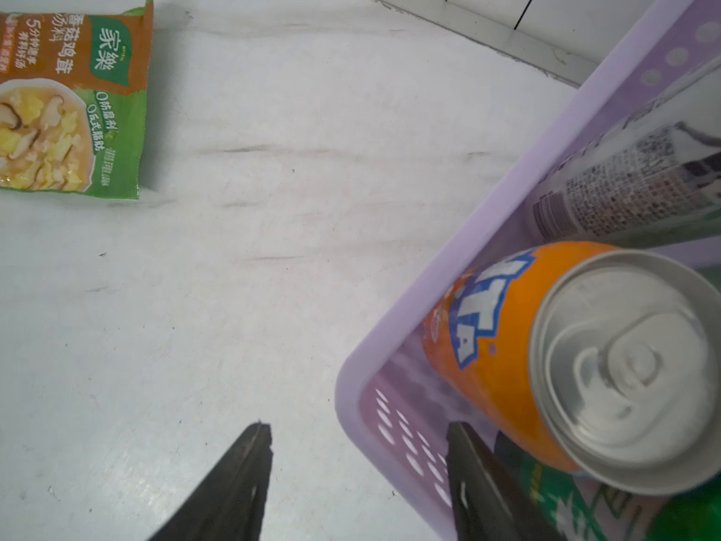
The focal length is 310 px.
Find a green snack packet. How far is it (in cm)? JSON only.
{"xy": [37, 120], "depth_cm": 20.1}
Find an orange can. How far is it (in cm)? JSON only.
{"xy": [478, 326], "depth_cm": 9.9}
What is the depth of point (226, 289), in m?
0.195
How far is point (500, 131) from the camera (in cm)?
21.1
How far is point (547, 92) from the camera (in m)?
0.216
